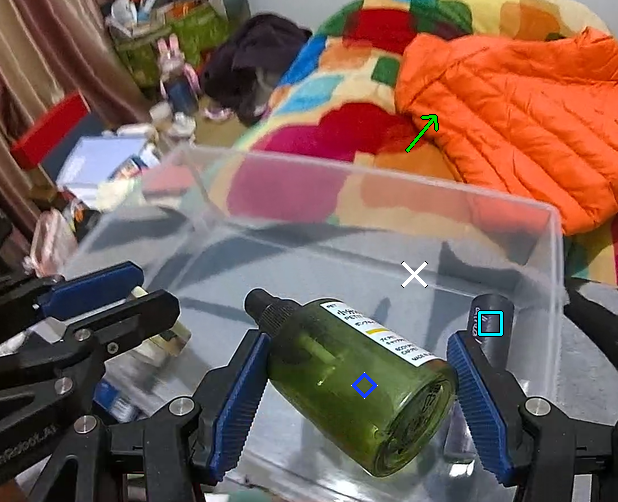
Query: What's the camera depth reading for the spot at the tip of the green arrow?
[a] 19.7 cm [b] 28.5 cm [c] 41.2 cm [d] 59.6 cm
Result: c
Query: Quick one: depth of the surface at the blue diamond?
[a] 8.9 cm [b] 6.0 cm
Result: a
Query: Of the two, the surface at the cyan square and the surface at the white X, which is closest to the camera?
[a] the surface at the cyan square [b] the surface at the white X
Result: a
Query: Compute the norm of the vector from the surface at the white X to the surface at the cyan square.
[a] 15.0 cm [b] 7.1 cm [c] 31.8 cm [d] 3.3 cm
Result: b
